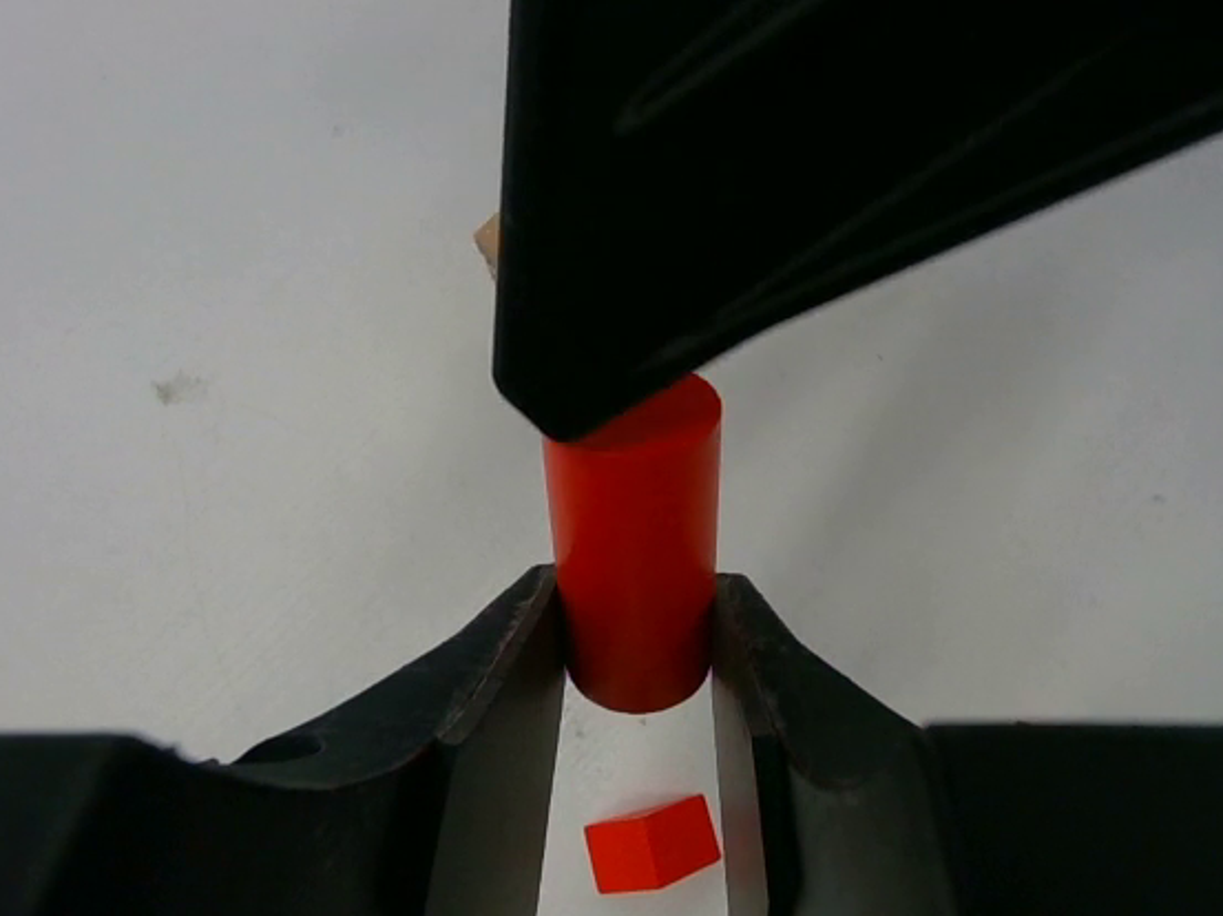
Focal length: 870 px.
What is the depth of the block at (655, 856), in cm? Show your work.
Actual span ~ 2.7 cm
Edges: (642, 809), (663, 886)
Span in the image = sqrt((663 - 642)**2 + (886 - 809)**2) = 80 px
Depth = focal length * actual span / span in the image = 870 * 2.7 / 80 = 29.4 cm
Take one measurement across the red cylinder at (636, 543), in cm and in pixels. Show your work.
Actual span ~ 2.3 cm
Edges: (553, 543), (715, 543)
Span in the image = 715 - 553 = 162 px
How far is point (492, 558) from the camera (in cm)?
35.4
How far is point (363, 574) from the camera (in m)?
0.352
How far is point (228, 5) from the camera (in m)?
0.416
